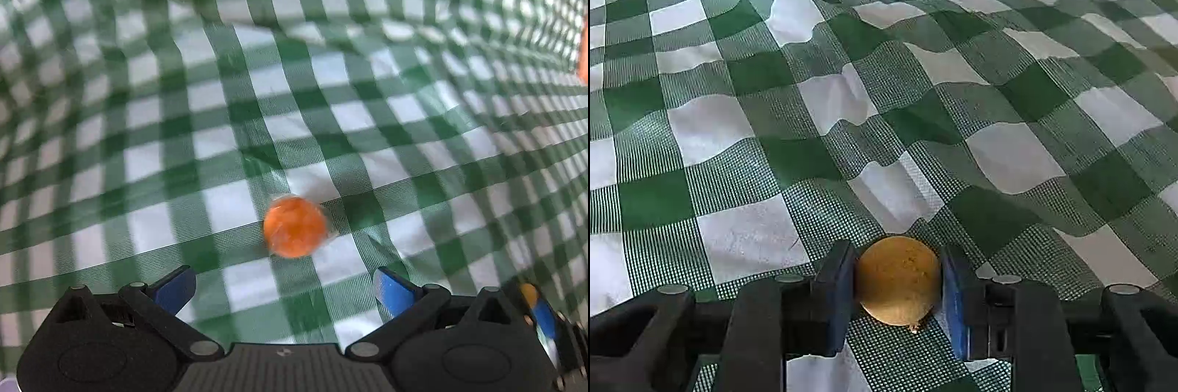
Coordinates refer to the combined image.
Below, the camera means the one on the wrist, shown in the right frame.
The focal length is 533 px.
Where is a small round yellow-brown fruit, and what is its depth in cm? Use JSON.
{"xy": [898, 279], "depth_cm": 12.7}
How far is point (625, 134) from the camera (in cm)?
19.5
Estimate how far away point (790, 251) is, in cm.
16.1
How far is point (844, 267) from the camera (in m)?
0.116
